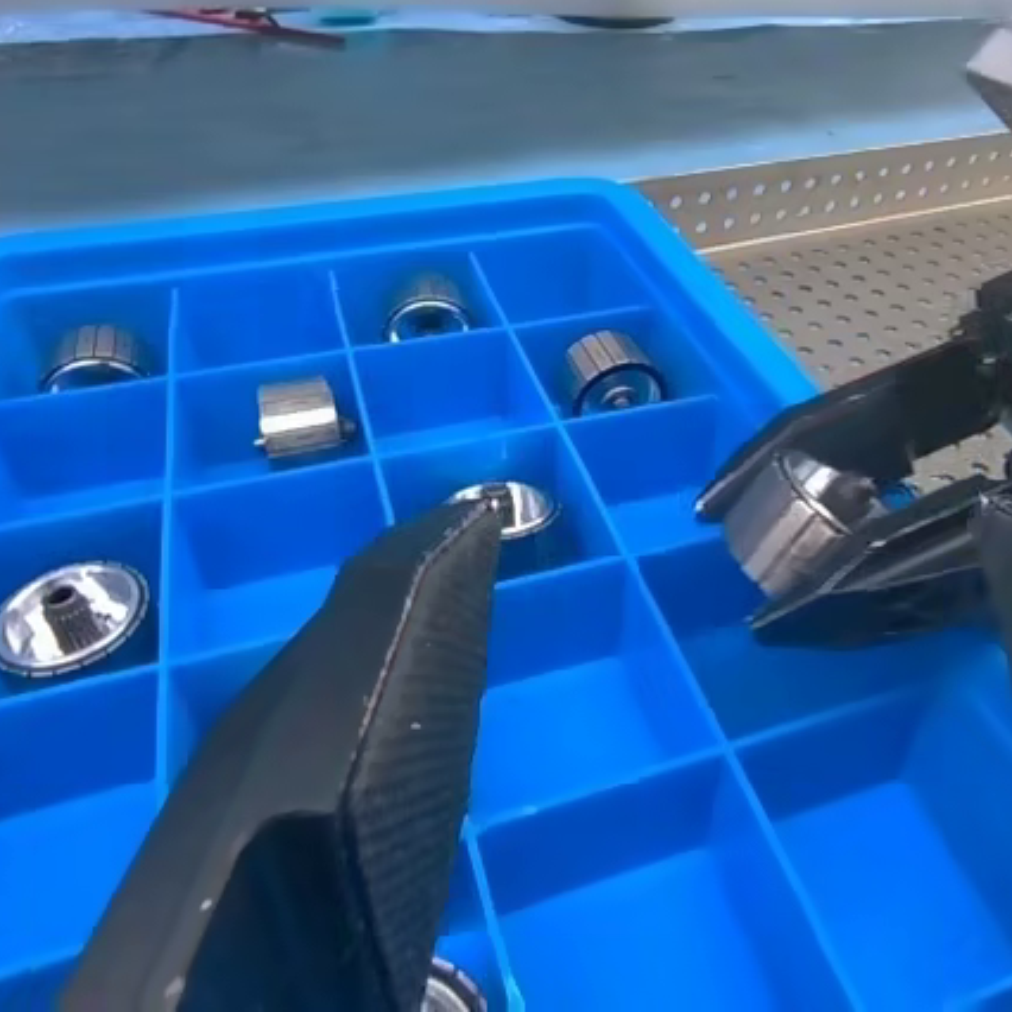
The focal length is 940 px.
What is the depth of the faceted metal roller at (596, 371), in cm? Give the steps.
Real size ≈ 2.8 cm
Edge pixels: (565, 377), (652, 363)
Size in the image = sqrt((652 - 565)^2 + (377 - 363)^2) = 88 px
Distance from the camera = focal length * real size / size in the image = 940 * 2.8 / 88 = 29.9 cm
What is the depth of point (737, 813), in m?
0.182
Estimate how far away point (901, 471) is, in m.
0.218
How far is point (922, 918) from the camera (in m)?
0.191
